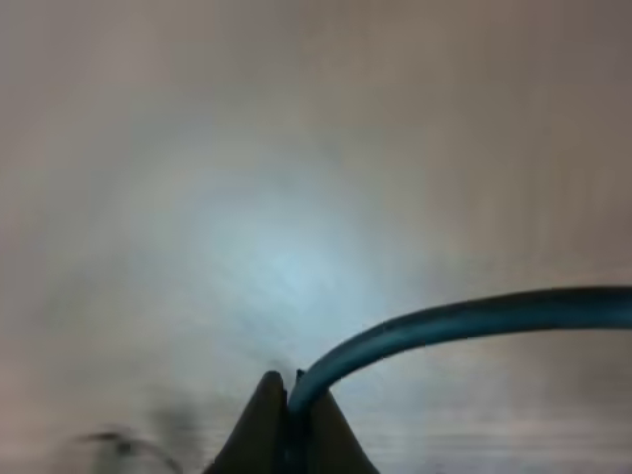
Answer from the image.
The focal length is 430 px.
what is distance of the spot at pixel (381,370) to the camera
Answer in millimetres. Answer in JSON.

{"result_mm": 142}

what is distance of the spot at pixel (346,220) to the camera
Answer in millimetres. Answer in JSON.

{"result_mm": 150}

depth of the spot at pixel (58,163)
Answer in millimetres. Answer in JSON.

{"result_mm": 280}

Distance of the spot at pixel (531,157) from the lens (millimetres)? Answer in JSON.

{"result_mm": 117}

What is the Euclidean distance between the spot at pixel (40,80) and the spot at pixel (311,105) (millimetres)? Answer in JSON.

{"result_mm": 252}

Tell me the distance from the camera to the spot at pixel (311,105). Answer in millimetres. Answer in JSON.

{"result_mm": 159}

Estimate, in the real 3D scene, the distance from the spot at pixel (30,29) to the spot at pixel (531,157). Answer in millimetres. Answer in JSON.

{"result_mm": 361}

